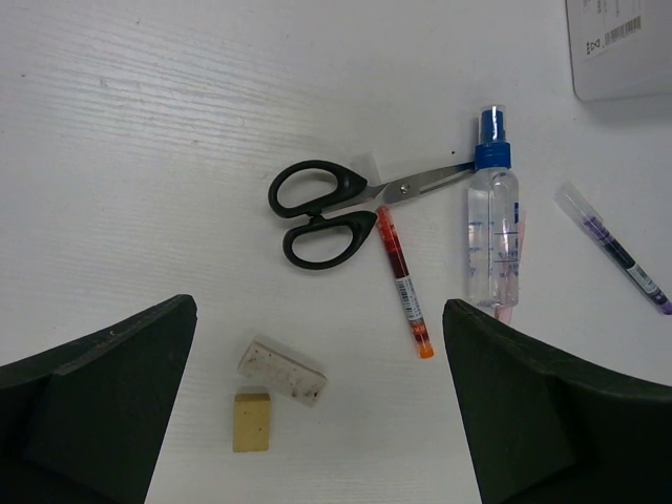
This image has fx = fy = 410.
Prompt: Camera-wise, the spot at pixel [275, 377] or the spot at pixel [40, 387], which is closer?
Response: spot at pixel [40, 387]

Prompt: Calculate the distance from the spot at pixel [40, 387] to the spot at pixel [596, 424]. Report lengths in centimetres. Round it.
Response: 9

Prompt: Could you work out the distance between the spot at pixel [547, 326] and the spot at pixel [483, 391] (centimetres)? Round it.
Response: 23

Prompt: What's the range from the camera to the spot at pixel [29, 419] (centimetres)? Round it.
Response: 7

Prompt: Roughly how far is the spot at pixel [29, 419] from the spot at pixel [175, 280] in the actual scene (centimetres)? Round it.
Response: 18

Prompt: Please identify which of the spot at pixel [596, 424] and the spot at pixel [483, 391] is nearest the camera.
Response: spot at pixel [596, 424]

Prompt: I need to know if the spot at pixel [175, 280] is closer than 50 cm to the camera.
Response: yes

